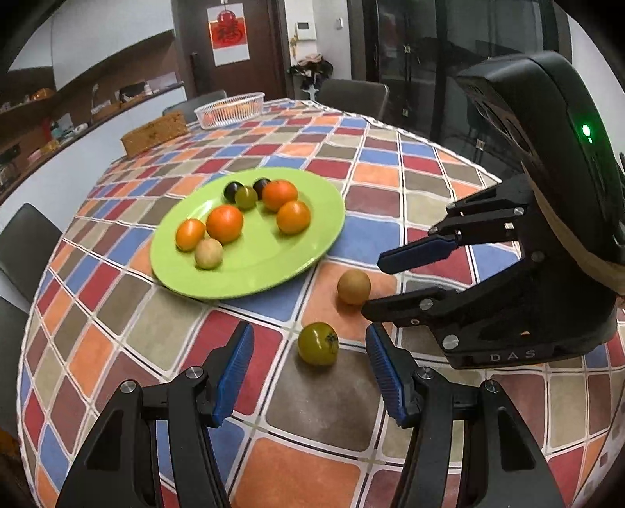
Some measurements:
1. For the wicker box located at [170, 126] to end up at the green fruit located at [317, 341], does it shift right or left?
Right
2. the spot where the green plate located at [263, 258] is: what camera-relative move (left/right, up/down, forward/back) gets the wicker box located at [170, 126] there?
Right by 46.1cm, down by 49.8cm, back by 43.2cm
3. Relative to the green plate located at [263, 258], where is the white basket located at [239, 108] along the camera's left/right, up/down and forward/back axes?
Left by 18.1cm, up by 49.2cm, forward by 40.1cm
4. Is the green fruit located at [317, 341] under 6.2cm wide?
Yes
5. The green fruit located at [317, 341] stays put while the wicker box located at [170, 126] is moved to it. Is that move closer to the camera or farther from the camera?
Closer
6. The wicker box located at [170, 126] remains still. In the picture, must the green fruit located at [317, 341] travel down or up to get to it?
Up
